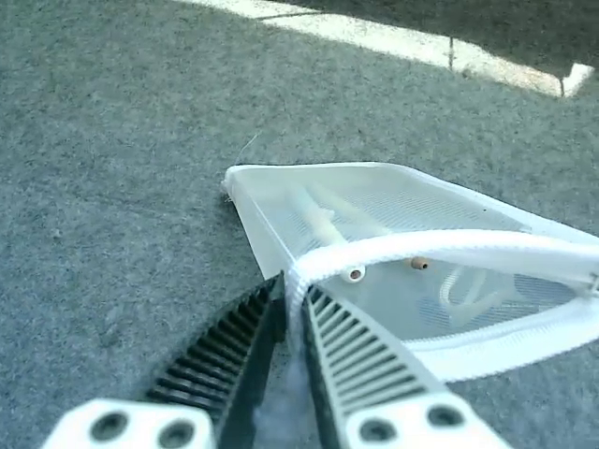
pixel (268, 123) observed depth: 13.7 inches
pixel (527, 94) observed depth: 14.6 inches
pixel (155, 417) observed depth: 2.9 inches
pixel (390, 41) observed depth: 14.9 inches
